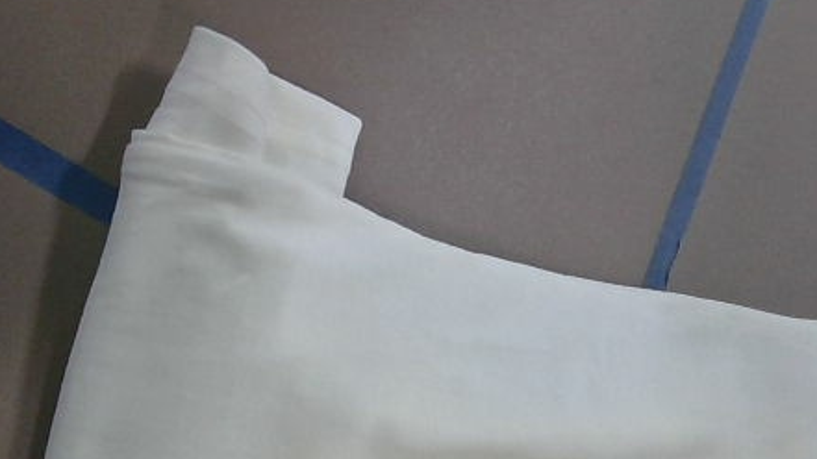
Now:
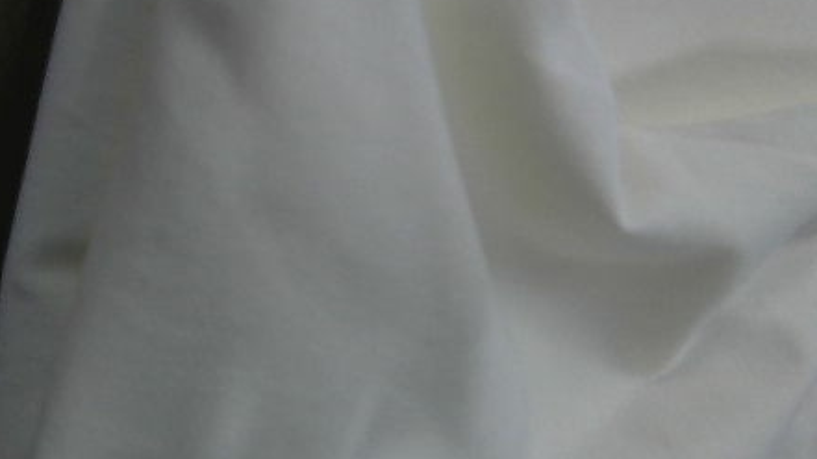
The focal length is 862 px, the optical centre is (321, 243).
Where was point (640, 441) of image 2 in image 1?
out of view
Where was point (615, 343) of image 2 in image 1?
out of view
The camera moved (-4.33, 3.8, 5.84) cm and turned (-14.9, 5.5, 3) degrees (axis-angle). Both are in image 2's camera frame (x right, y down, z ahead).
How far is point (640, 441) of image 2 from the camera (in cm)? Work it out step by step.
Same point in image 1: out of view, so can't triangulate
Estimated depth ≈ 19.9 cm
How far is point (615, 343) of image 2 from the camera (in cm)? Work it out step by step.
Same point in image 1: out of view, so can't triangulate
Estimated depth ≈ 20.0 cm
